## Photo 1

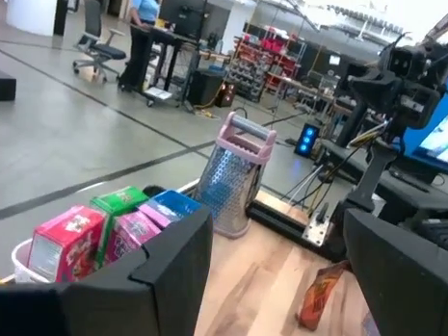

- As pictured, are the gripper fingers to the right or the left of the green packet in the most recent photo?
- right
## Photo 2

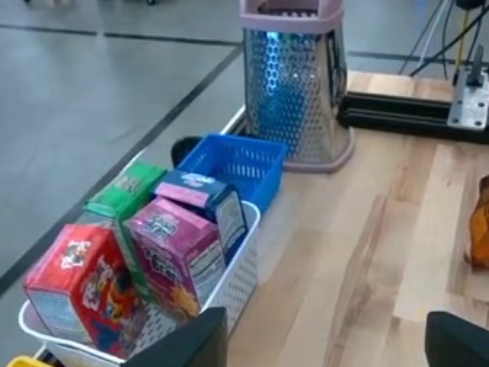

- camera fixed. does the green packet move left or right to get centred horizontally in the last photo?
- right
